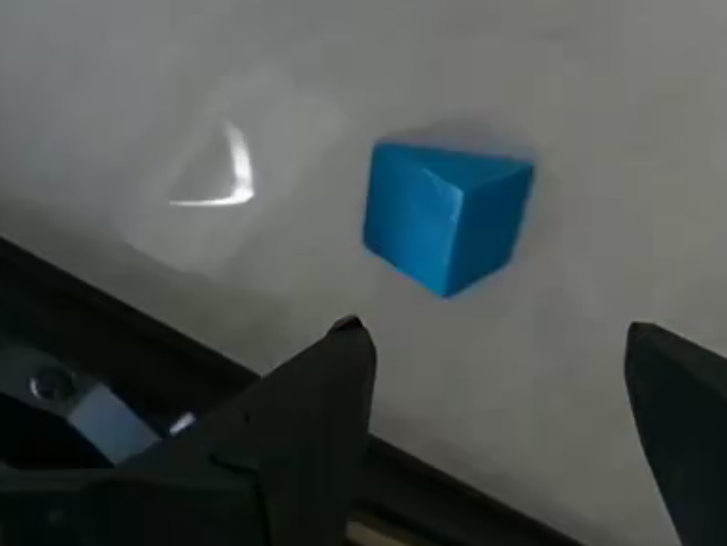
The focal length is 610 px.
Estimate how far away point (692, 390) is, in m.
0.082
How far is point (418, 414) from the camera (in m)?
0.217
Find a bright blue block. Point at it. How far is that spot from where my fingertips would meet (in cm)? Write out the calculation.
Where the fingertips would meet: at (503, 347), depth ≈ 11.0 cm
Bright blue block: at (446, 216), depth ≈ 15.3 cm
Forward = object depth - fingertip depth = 15.3 - 11.0 = 4.3 cm
Right of the fingertips ≈ -1.0 cm
Down from the fingertips ≈ -2.5 cm
Total distance = sqrt(forward^2 + right^2 + down^2) = sqrt(4.3^2 + (-1.0)^2 + (-2.5)^2) = 5.1 cm
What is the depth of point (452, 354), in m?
0.202
